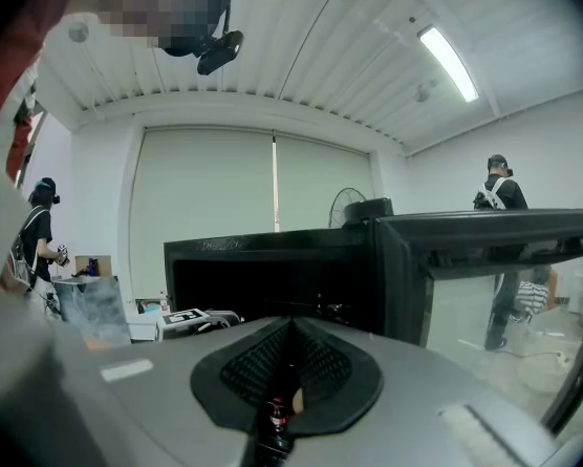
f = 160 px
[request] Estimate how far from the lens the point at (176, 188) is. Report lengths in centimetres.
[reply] approximately 150.8 centimetres
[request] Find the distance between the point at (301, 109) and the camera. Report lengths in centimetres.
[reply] approximately 175.7 centimetres
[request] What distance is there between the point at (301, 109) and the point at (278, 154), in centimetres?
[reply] approximately 68.1 centimetres
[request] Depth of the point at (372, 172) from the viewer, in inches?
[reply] approximately 93.6 inches
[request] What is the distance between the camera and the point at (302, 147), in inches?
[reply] approximately 79.8 inches
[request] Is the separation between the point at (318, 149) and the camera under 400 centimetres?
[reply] yes
